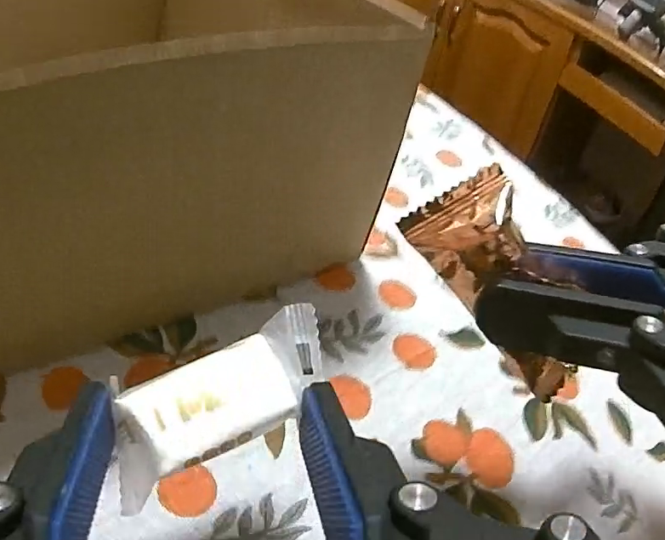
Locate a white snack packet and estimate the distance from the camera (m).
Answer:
(210, 416), 0.110 m

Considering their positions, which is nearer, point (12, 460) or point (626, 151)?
point (12, 460)

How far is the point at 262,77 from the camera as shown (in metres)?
0.151

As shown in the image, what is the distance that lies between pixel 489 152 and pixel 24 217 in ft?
1.112

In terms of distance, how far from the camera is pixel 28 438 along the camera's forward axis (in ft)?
0.537

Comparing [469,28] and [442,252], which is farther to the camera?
[469,28]

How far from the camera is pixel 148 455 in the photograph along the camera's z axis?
0.339 ft

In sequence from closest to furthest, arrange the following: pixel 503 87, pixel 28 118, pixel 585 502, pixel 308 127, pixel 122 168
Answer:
pixel 28 118, pixel 122 168, pixel 308 127, pixel 585 502, pixel 503 87

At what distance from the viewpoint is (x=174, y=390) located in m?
0.112

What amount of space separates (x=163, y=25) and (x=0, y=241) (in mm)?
271

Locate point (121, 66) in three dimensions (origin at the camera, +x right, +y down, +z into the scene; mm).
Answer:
(-52, -53, 119)

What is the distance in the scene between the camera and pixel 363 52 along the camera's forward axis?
16.9cm

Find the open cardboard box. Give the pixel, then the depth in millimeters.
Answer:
(8, 208), 127 millimeters

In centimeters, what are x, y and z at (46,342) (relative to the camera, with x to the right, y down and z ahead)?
(-10.9, 2.9, 17.8)

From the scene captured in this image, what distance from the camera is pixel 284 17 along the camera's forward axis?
25.2 centimetres

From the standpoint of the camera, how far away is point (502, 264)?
0.159 m

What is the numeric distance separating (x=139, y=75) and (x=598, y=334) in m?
0.141

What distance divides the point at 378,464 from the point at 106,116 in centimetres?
10.9

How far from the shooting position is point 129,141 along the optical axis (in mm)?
138

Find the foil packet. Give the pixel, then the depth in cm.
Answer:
[470,224], 15.8 cm
